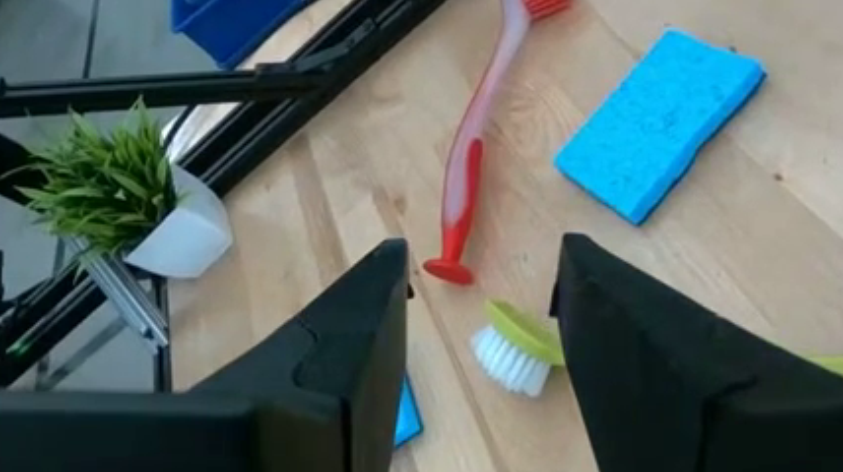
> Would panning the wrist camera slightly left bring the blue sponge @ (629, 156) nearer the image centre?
no
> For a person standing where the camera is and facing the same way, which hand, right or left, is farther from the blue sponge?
left
